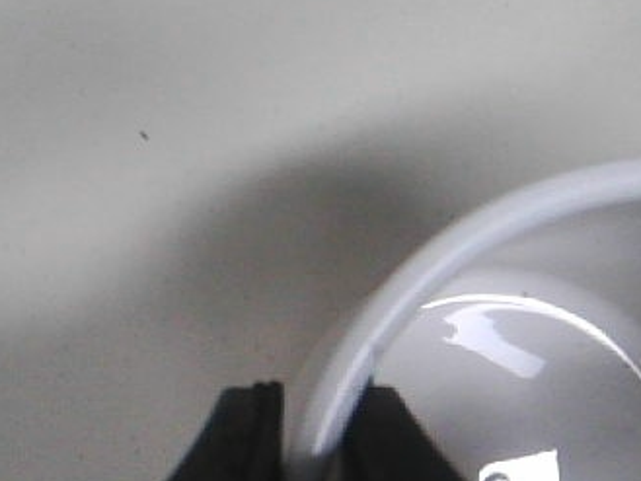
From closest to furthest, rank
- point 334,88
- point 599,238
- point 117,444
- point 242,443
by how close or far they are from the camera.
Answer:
point 242,443 < point 599,238 < point 117,444 < point 334,88

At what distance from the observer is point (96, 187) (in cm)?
18.1

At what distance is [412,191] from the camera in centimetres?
19.7

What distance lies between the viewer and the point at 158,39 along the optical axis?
0.190m

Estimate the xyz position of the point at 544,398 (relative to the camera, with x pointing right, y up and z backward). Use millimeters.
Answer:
(41, -29, -176)

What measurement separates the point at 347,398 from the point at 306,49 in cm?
10.6

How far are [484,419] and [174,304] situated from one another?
0.061 m

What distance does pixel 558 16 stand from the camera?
21.5 cm

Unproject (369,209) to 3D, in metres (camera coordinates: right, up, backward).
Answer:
(0.010, 0.006, -0.194)

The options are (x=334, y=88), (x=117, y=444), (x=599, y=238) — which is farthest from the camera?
(x=334, y=88)

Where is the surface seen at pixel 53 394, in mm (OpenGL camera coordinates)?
(-48, -28, -172)

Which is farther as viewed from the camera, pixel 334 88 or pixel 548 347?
pixel 334 88

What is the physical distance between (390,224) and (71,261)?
0.208 ft

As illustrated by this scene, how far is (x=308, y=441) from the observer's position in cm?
10.7

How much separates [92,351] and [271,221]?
0.139 ft

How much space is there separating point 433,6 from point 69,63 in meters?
0.078

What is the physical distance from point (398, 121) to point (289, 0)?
0.034 meters

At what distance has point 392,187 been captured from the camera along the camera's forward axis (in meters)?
0.196

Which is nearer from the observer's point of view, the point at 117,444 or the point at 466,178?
the point at 117,444

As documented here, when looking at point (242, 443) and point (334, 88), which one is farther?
point (334, 88)

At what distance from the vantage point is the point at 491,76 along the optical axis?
0.207m

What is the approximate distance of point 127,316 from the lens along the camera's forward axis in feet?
0.583

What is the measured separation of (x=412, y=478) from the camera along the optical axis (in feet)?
0.308
